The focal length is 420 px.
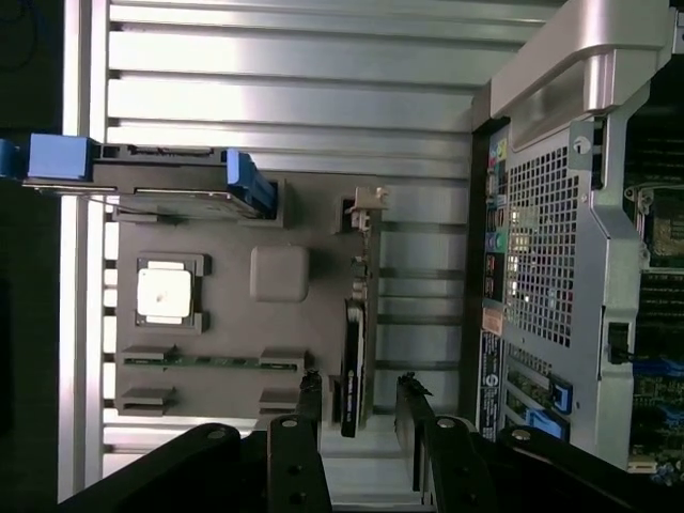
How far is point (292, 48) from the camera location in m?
0.354

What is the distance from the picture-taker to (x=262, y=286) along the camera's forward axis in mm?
213

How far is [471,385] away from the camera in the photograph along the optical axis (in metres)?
0.353

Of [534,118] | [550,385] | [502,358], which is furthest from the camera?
[502,358]

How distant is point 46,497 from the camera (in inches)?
48.53

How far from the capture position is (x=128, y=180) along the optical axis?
0.201 m

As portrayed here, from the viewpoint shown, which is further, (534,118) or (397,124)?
(397,124)

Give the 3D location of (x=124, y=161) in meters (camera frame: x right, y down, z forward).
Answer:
(-0.104, -0.048, 0.201)

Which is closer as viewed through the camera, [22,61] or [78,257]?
[78,257]

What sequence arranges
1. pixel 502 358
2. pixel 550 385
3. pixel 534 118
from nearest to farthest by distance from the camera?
pixel 550 385, pixel 534 118, pixel 502 358

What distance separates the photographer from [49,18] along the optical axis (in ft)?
3.920

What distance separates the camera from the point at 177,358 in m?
0.342

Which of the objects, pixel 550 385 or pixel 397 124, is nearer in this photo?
pixel 550 385

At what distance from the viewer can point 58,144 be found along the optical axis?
19.5cm

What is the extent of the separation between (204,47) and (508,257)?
30.0 centimetres

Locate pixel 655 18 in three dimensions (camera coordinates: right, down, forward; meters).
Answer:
(0.145, -0.112, 0.192)

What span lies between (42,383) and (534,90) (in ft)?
4.821

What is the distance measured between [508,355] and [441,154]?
17.6 cm

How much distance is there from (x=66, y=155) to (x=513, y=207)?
0.894 ft

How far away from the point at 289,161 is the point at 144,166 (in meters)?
0.169

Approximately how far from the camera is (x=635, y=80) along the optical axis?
196mm

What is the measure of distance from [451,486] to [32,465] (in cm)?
158.5

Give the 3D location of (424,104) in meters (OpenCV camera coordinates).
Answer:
(0.071, -0.134, 0.358)
